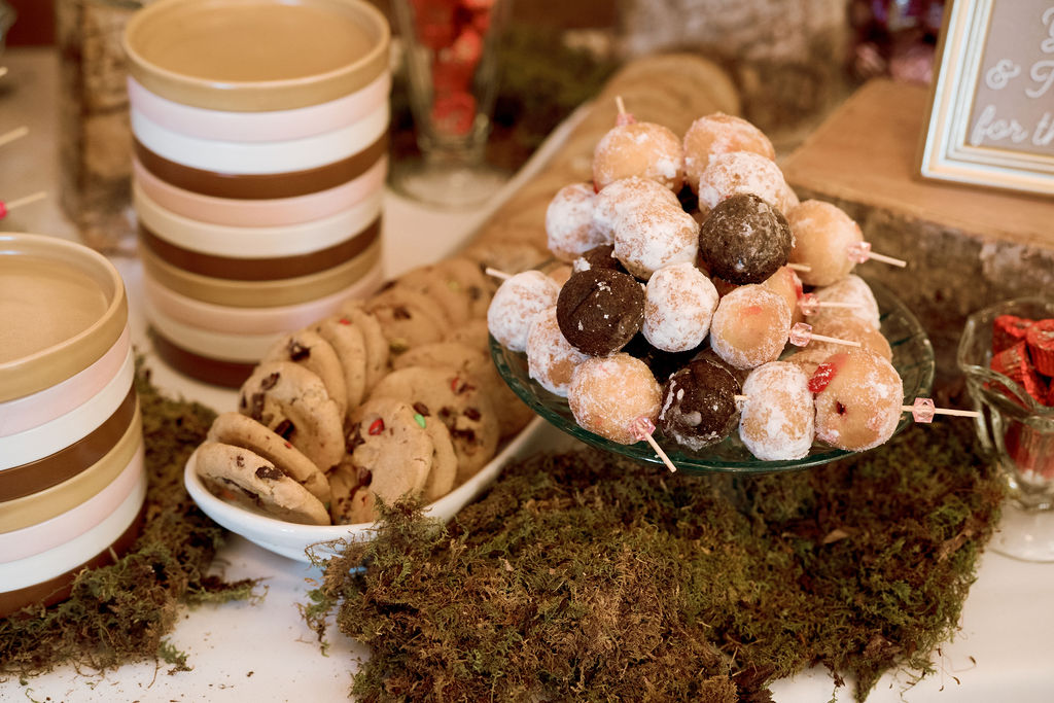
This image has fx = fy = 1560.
Operator: Please tell me the depth of the white ceramic bowl at (316, 534) as seen from the camera.
A: 0.196 m
B: 0.302 m
C: 0.718 m
D: 0.465 m
Robot: C
Operator: Kindly provide the distance between the red wrapped candy at (1020, 370) and the skewer stick at (928, 411).
A: 0.095 m
B: 0.045 m
Robot: A
